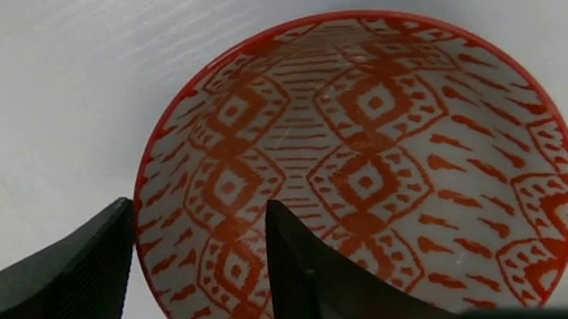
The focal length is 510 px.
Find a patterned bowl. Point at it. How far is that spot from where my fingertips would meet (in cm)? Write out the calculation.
Where the fingertips would meet: at (198, 210), depth ≈ 14.9 cm
Patterned bowl: at (403, 136), depth ≈ 15.8 cm
Ahead = object depth − fingertip depth = 15.8 − 14.9 = 0.9 cm
Right of the fingertips ≈ 6.4 cm
Down from the fingertips ≈ -2.2 cm
Total distance = √(ahead² + right² + down²) = √(0.9² + 6.4² + (-2.2)²) = 6.8 cm
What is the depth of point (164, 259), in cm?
14.9
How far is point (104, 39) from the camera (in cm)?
17.1
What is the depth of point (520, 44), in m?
0.164
